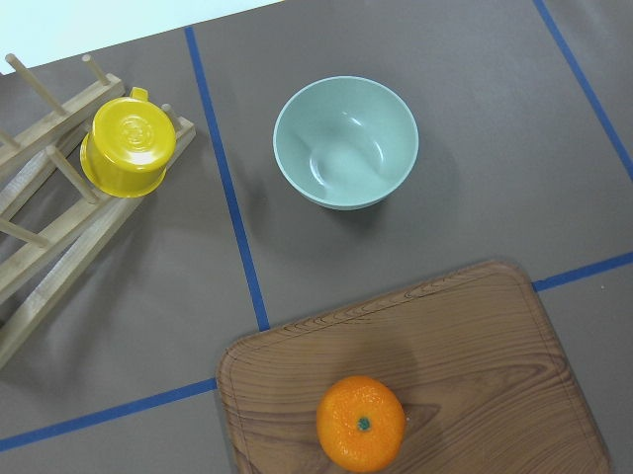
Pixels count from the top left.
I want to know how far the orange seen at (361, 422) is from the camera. roughly 35cm
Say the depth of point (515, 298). roughly 43cm
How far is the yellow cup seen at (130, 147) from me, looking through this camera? roughly 38cm
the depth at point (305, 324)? roughly 43cm
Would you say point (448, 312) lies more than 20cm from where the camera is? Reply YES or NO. YES
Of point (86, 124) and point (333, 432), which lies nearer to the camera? point (333, 432)
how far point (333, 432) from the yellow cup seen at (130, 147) roughly 28cm
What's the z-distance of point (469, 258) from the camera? roughly 45cm
